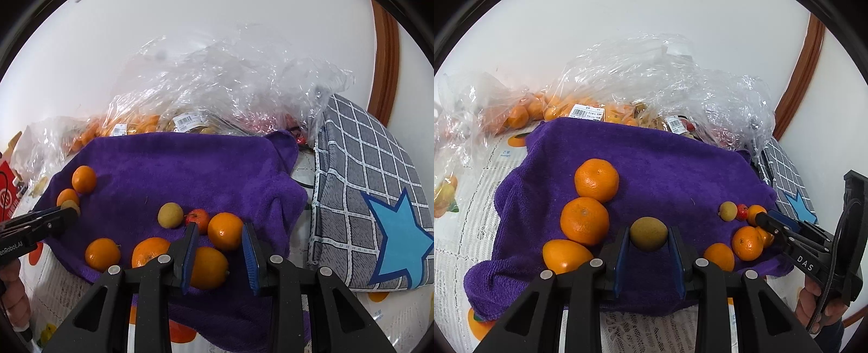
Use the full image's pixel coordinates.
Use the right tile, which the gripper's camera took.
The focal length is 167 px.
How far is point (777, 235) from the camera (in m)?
0.145
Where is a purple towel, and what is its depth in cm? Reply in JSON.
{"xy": [664, 168], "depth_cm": 23.2}
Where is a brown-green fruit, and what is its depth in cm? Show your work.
Pixel: (649, 236)
Endpoints: (648, 216), (648, 251)
Size in pixels = 251 - 216 = 35 px
True size ≈ 2.4 cm
Distance = focal length * true size / size in pixels = 167 * 2.4 / 35 = 11.5 cm
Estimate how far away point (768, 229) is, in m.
0.158
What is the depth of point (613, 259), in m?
0.079
